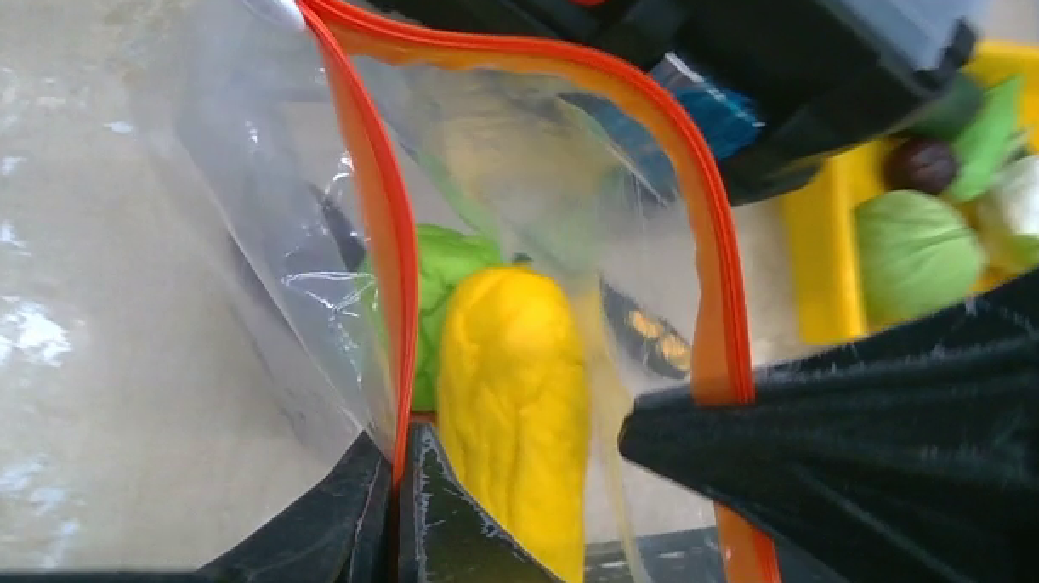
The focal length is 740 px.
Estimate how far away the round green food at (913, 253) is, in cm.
50.4
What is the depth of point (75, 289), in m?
0.393
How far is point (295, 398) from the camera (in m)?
0.429
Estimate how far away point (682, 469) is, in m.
0.167
